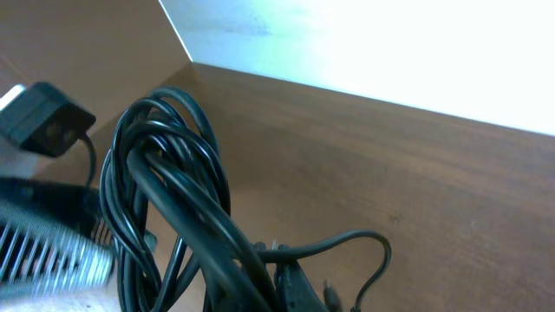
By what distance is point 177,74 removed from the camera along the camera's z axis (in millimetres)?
935

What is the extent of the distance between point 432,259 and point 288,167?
261mm

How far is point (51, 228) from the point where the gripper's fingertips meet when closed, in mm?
126

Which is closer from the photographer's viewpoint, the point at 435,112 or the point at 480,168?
the point at 480,168

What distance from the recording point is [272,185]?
0.493 meters

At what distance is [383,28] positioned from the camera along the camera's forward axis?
1.534 ft

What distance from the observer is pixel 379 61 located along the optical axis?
0.514 meters

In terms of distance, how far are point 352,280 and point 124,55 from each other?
81.7cm

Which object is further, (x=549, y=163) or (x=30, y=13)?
(x=30, y=13)

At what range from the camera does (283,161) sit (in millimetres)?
526

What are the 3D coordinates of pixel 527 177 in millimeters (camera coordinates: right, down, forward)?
(345, 30, 380)

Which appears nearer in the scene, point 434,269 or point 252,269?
point 252,269

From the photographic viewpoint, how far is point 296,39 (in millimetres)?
606

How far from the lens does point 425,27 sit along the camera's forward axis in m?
0.425

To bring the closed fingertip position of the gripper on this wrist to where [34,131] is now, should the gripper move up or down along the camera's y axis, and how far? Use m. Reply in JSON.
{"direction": "up", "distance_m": 0.050}

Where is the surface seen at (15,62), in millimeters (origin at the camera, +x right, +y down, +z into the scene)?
(-589, -210, 633)

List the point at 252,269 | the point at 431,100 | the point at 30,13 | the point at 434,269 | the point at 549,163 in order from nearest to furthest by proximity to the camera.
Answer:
1. the point at 252,269
2. the point at 434,269
3. the point at 549,163
4. the point at 431,100
5. the point at 30,13

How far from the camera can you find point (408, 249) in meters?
0.360

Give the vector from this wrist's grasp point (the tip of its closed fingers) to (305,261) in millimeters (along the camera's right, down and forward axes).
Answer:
(42, 111, 291)

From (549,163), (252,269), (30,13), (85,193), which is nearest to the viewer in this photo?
(252,269)

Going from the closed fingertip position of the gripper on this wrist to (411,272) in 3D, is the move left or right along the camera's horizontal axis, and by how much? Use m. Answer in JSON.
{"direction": "right", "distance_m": 0.166}

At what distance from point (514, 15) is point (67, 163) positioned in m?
0.952

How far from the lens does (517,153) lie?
407 millimetres

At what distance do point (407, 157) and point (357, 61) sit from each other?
21.2 cm

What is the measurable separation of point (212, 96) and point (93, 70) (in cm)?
32.5

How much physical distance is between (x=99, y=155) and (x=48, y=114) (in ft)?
2.015

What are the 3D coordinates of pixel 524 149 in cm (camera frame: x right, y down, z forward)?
(36.6, -0.9, 40.9)
